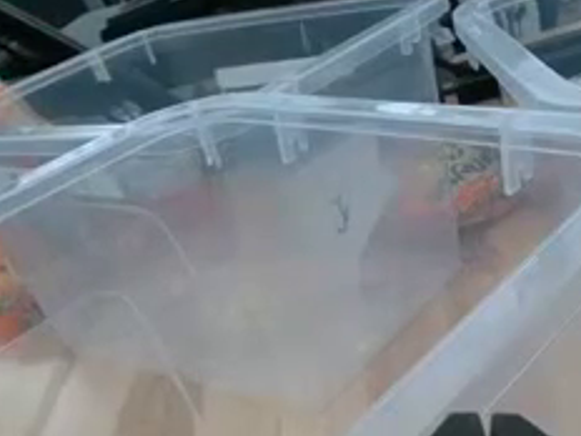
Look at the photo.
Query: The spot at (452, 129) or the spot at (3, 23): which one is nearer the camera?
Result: the spot at (452, 129)
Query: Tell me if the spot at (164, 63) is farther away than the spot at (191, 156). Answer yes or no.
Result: yes
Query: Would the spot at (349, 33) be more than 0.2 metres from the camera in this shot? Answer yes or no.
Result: yes
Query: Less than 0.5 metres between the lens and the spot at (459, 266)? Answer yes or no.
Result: yes
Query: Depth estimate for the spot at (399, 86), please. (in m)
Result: about 0.413 metres
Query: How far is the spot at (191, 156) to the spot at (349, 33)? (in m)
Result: about 0.197 metres
